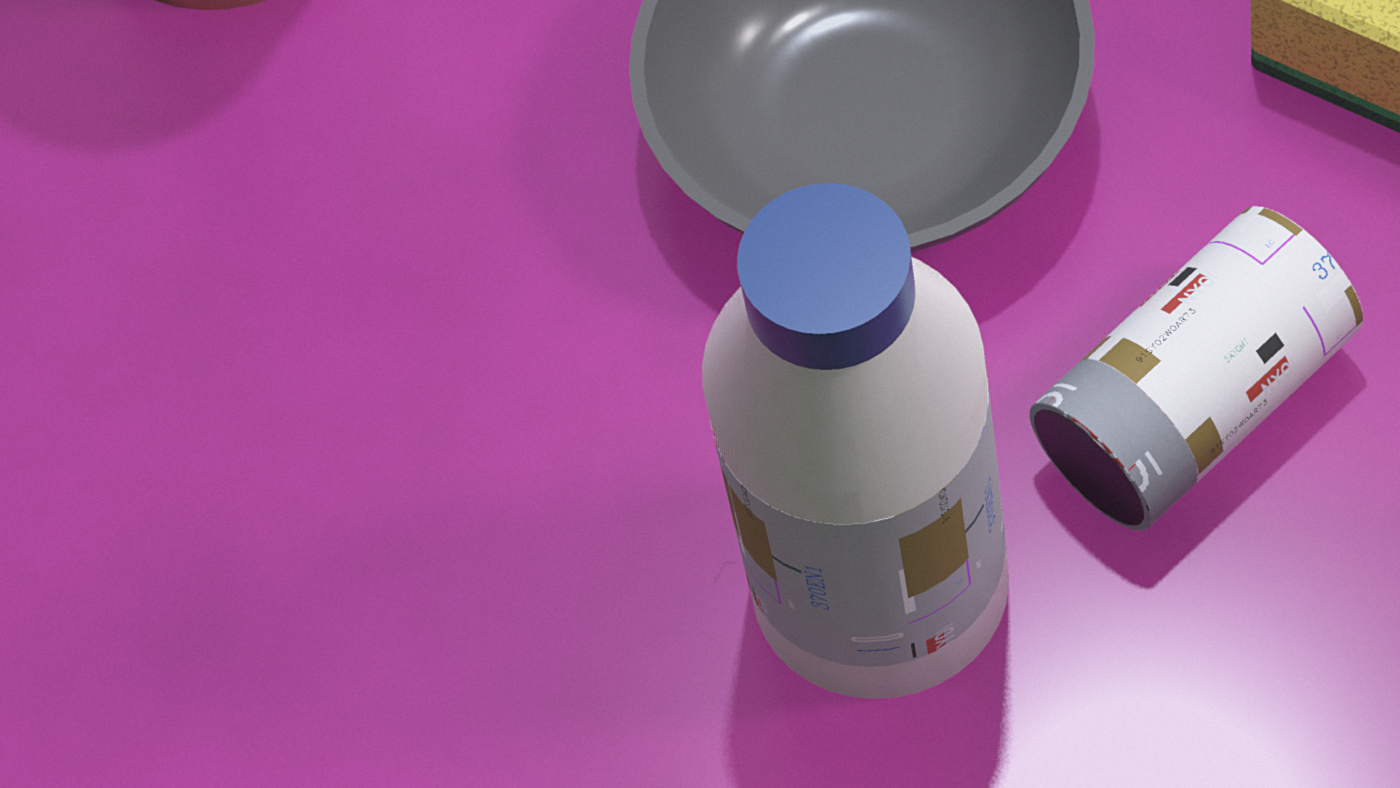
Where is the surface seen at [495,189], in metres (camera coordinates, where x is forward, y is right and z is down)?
(0.917, -0.043, -0.043)

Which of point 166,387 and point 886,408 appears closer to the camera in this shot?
point 886,408

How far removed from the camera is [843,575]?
80.3 cm

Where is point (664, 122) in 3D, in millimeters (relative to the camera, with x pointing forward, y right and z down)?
(896, -7, -56)

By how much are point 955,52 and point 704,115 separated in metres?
0.055

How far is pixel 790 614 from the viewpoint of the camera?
2.720ft

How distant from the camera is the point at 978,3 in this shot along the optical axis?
36.03 inches

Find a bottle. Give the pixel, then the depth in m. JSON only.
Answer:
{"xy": [857, 448], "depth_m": 0.768}

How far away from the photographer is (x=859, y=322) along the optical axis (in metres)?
0.745

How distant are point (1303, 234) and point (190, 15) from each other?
25.3 centimetres

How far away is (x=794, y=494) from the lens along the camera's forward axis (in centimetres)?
77.8

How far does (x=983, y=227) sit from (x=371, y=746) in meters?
0.166

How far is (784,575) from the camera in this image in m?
0.813

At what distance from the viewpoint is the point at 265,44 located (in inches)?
37.04

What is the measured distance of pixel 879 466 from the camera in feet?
2.529

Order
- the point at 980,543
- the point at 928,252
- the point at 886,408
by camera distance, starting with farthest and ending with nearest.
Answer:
the point at 928,252
the point at 980,543
the point at 886,408

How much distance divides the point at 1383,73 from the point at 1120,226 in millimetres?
62
